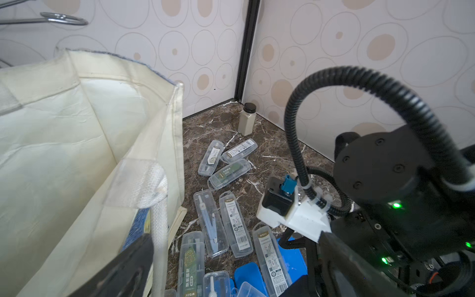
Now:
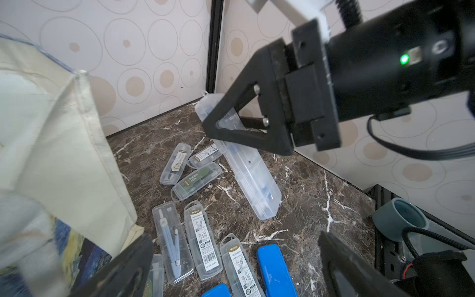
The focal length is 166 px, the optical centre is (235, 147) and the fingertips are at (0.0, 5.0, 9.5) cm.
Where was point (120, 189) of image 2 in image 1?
[180, 173]
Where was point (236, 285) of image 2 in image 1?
[264, 266]
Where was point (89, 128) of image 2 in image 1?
[174, 124]
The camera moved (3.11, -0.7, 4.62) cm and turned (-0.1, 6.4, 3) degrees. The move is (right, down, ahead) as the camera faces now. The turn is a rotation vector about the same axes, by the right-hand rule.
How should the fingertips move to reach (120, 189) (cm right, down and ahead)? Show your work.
Same point in image 1: (180, 173)
Lens distortion: small
With the camera's turn undone = (180, 173) rotated by (0.1, -6.4, -3) degrees = (160, 177)
Disparity in x = 160 - 120 = 40 px
Pixels from centre = 160 - 235 = -75 px
Depth = (focal length * move right - pixels from centre * move ahead) / disparity = (166 * 3.11 - (-75) * 4.62) / 40 = (516.26 - (-346.5)) / 40 = 862.76 / 40 = 21.6 cm
Right of the camera ~ -14.9 cm
Down from the camera ~ 5.1 cm
Offset = (right, down, depth) - fingertips = (-14.9, 5.1, 21.6) - (0.0, 5.0, 9.5) = (-14.9, 0.1, 12.1) cm
Between the fingers? no
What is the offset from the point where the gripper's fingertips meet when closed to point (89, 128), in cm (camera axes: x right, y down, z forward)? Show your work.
Same point in image 1: (174, 124)
Lens distortion: small
With the camera's turn undone = (174, 124) rotated by (0.1, -6.4, -3) degrees = (151, 126)
Disparity in x = 151 - 89 = 62 px
Pixels from centre = 151 - 235 = -84 px
Depth = (focal length * move right - pixels from centre * move ahead) / disparity = (166 * 3.11 - (-84) * 4.62) / 62 = (516.26 - (-388.08)) / 62 = 904.34 / 62 = 14.6 cm
Right of the camera = (x - centre x) * depth / focal length = (89 - 235) * 14.6 / 166 = -12.8 cm
Down from the camera = (y - centre y) * depth / focal length = (128 - 147) * 14.6 / 166 = -1.7 cm
Offset = (right, down, depth) - fingertips = (-12.8, -1.7, 14.6) - (0.0, 5.0, 9.5) = (-12.8, -6.7, 5.1) cm
Between the fingers? no
